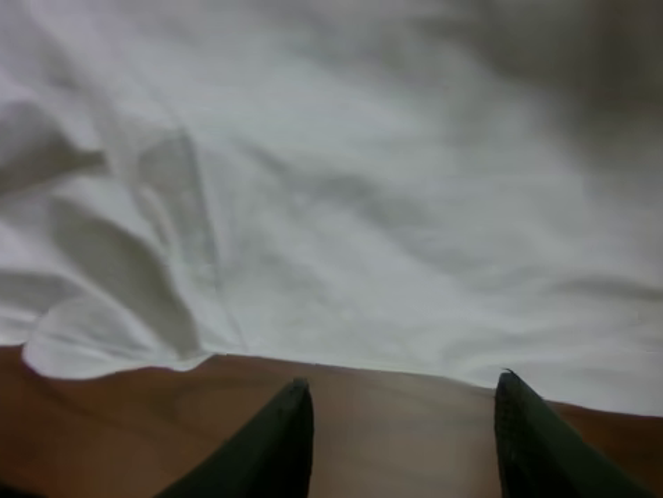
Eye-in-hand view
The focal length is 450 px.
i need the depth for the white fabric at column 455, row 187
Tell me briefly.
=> Its depth is about 0.175 meters.
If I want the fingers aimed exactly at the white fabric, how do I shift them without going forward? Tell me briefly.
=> Shift it 0.021 meters right and 0.019 meters up.
